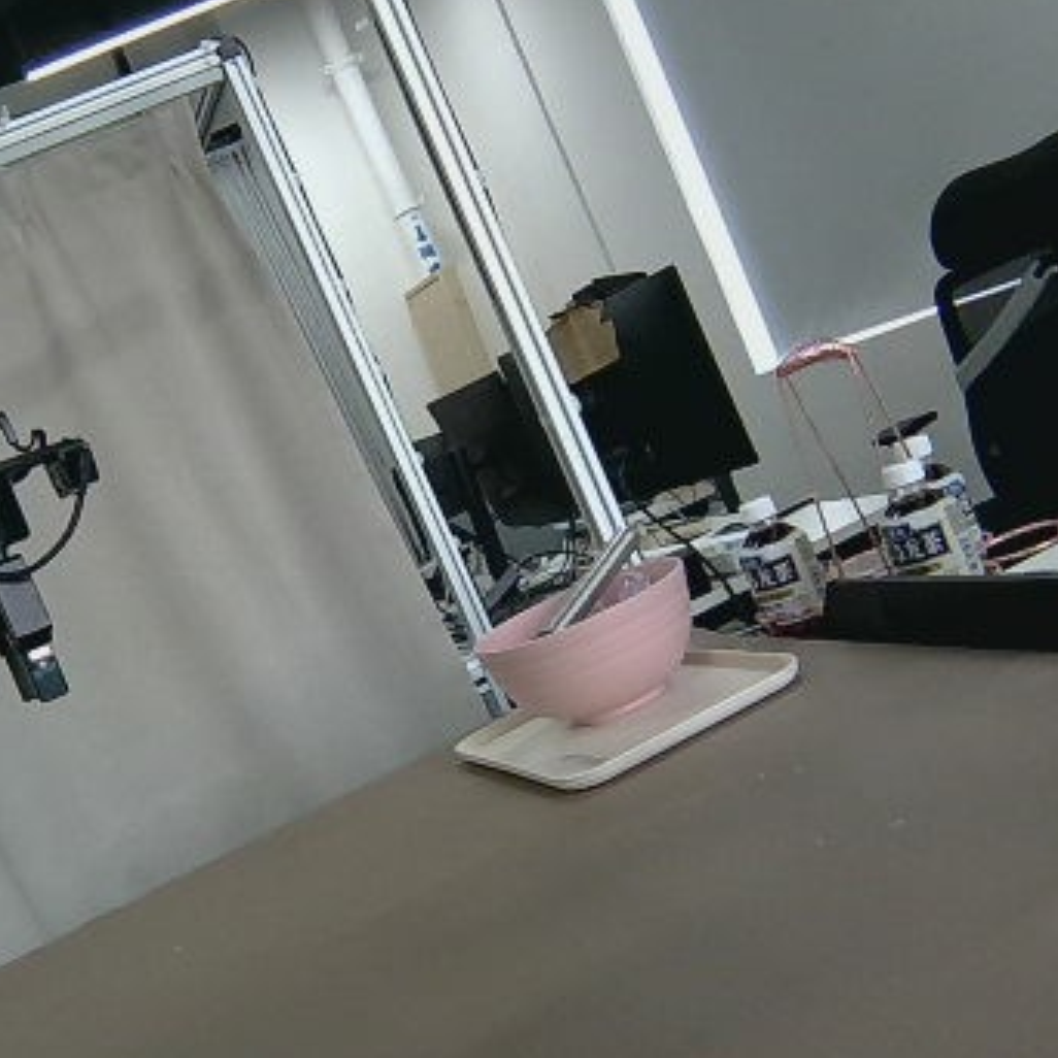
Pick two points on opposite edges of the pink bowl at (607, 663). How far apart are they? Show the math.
Real size ~ 16.4 cm
Edge pixels: (506, 686), (689, 619)
Apparent size = sqrt((689 - 506)**2 + (686 - 619)**2) = 195 px
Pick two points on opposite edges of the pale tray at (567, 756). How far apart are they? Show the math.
Real size ~ 25.0 cm
Edge pixels: (497, 769), (795, 664)
Apparent size = sqrt((795 - 497)**2 + (769 - 664)**2) = 316 px
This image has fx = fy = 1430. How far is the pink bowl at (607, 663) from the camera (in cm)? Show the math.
Distance = focal length * real size / apparent size = 1430 * 16.4 / 195 = 120.3 cm
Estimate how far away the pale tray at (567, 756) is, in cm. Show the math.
Distance = focal length * real size / apparent size = 1430 * 25.0 / 316 = 113.1 cm
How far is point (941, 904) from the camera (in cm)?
64.7
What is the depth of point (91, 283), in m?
1.99
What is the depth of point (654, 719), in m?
1.16
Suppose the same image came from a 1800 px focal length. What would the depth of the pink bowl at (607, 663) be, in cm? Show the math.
Distance = focal length * real size / apparent size = 1800 * 16.4 / 195 = 151.4 cm
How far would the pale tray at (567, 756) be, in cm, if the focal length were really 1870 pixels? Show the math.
Distance = focal length * real size / apparent size = 1870 * 25.0 / 316 = 147.9 cm
